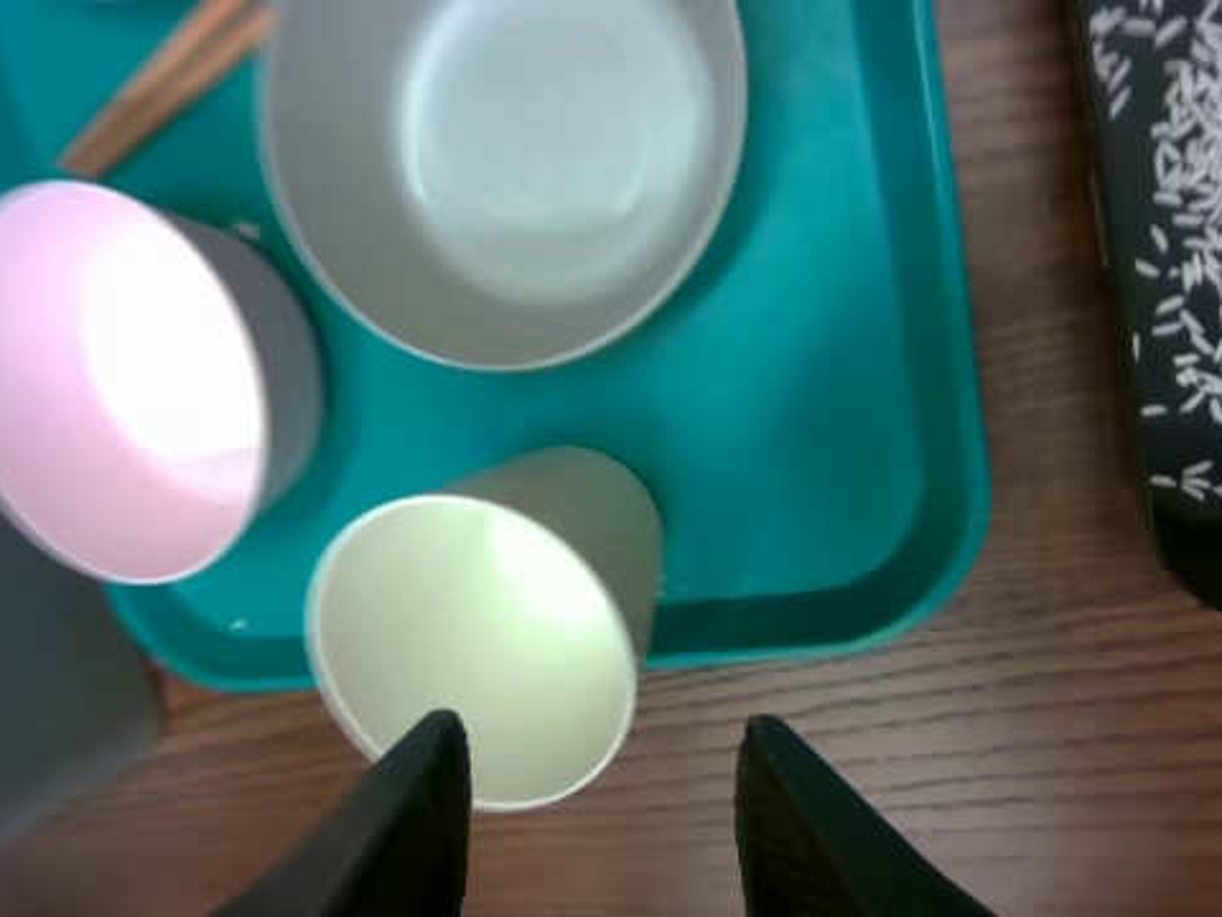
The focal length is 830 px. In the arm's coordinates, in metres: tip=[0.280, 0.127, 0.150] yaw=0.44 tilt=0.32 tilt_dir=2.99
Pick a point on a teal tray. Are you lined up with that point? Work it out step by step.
Teal tray: pixel (785, 403)
Spot straight below the gripper: (742, 447)
Offset right in the image ≈ 0.012 m
Offset up in the image ≈ 0.013 m
Image right, in the arm's axes = (cos(yaw), sin(yaw)) = (cos(0.44), sin(0.44)) = (0.905, 0.426)
Image up, in the arm's axes = (-sin(yaw), cos(yaw)) = (-0.426, 0.905)
Move = offset right × image right + offset up × image up = 0.012 × (0.905, 0.426) + 0.013 × (-0.426, 0.905) = (0.005, 0.017) m
Target = tip + move = (0.280, 0.127) + (0.005, 0.017) = (0.285, 0.144) m
Length of the move = √(0.005² + 0.017²) = 0.018 m
Lined up (within 0.02 m)? 0.018 < 0.02, so yes
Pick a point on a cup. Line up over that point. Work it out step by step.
Cup: pixel (490, 582)
Spot straight below the gripper: (742, 447)
Offset right in the image ≈ -0.063 m
Offset up in the image ≈ -0.033 m
Image right, in the arm's axes = (cos(yaw), sin(yaw)) = (cos(0.44), sin(0.44)) = (0.905, 0.426)
Image up, in the arm's axes = (-sin(yaw), cos(yaw)) = (-0.426, 0.905)
Move = offset right × image right + offset up × image up = -0.063 × (0.905, 0.426) + (-0.033) × (-0.426, 0.905) = (-0.043, -0.057) m
Target = tip + move = (0.280, 0.127) + (-0.043, -0.057) = (0.237, 0.070) m
Length of the move = √((-0.043)² + (-0.057)²) = 0.071 m
Lined up already (within 0.02 m)? 0.071 ≥ 0.02, so no
